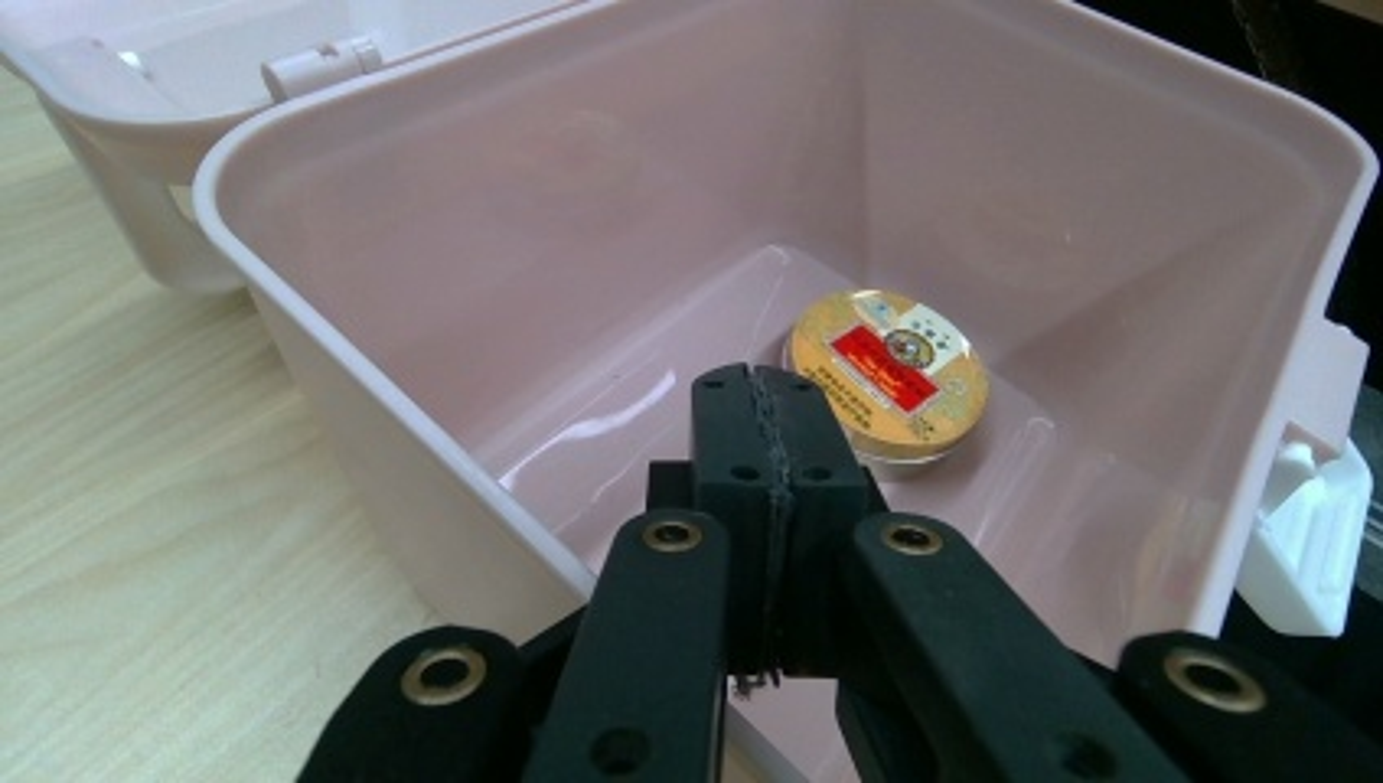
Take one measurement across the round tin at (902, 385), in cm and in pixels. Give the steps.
Physical span ≈ 7.0 cm
Opposite edges: (817, 300), (958, 441)
Span in pixels = √((958 - 817)² + (441 - 300)²) = 199 px
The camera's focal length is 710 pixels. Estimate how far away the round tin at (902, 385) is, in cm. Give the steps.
Distance = focal length · physical span / span in pixels = 710 · 7.0 / 199 = 25.0 cm
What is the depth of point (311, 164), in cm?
13.1
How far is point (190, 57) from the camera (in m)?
0.208
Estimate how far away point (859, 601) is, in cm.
7.1
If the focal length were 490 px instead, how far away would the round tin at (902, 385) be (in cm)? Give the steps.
Distance = focal length · physical span / span in pixels = 490 · 7.0 / 199 = 17.2 cm
